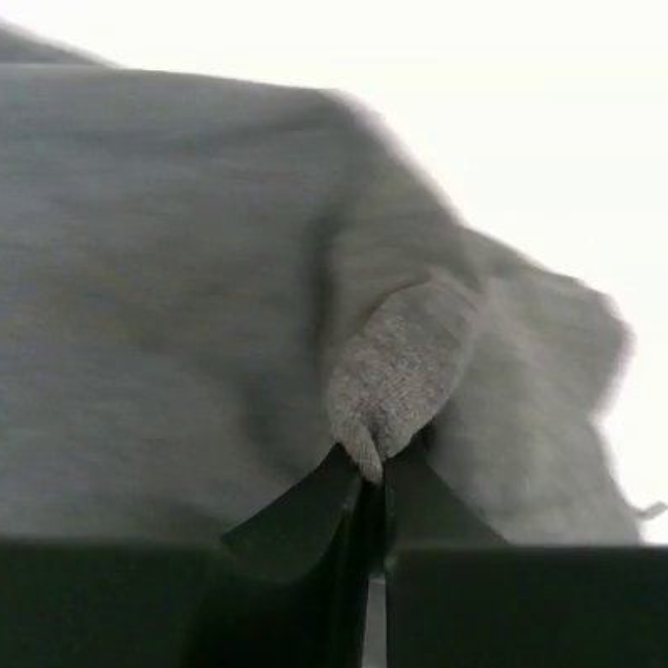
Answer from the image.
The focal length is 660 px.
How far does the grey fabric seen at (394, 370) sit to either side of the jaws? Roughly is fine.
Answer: Right: 3 mm.
